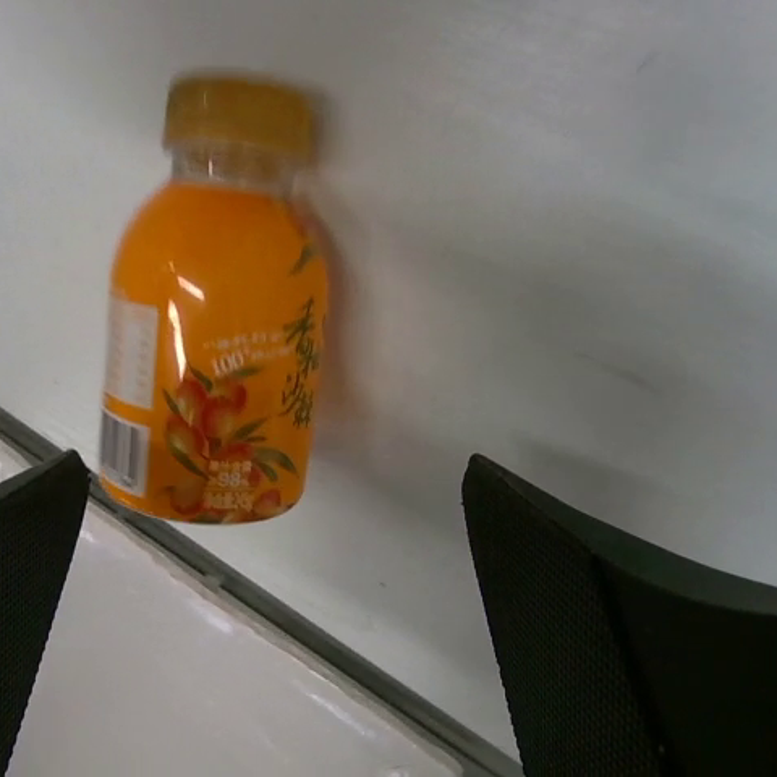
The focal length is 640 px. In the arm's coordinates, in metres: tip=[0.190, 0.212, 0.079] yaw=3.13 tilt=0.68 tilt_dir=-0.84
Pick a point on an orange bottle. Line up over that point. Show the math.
Orange bottle: pixel (219, 306)
Going straight down, the gripper lands at: (378, 380)
Gap right in the image ≈ -0.021 m
Gap up in the image ≈ 0.034 m
Image right, in the arm's axes = (cos(yaw), sin(yaw)) = (cos(3.13), sin(3.13)) = (-1.000, 0.012)
Image up, in the arm's axes = (-sin(yaw), cos(yaw)) = (-0.012, -1.000)
Move = gap right * image right + gap up * image up = -0.021 * (-1.000, 0.012) + 0.034 * (-0.012, -1.000) = (0.021, -0.034) m
Target = tip + move = (0.190, 0.212) + (0.021, -0.034) = (0.211, 0.178) m
Distance to move = sqrt(0.021^2 + (-0.034)^2) = 0.040 m
Lined up to begin with (within 0.02 m)? 0.040 >= 0.02, so no
